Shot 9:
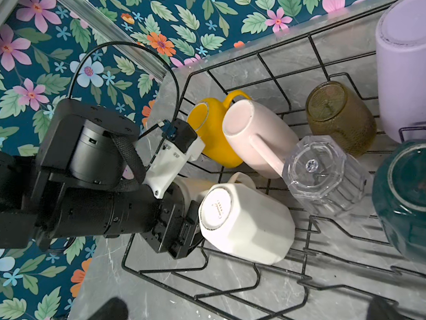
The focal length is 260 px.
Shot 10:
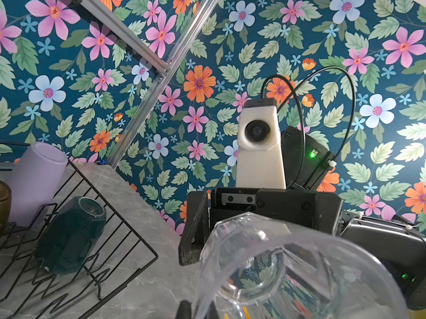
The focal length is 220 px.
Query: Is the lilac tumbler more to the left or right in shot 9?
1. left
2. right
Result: 2.
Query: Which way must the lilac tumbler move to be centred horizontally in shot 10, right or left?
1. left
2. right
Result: 2.
